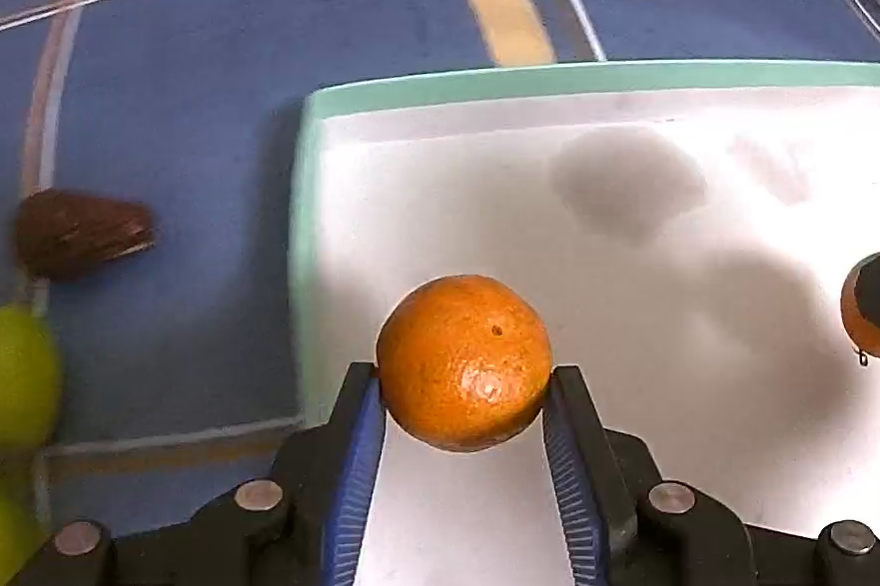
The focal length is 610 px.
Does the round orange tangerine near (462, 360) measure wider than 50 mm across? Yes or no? no
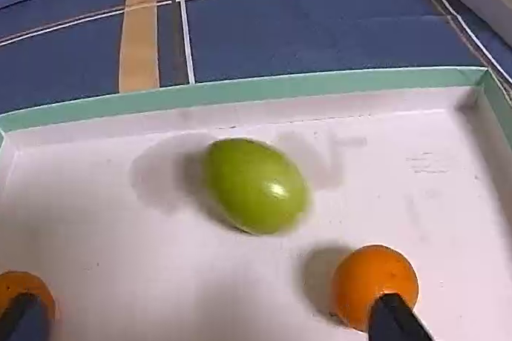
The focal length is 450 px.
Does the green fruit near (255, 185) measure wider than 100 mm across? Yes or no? no
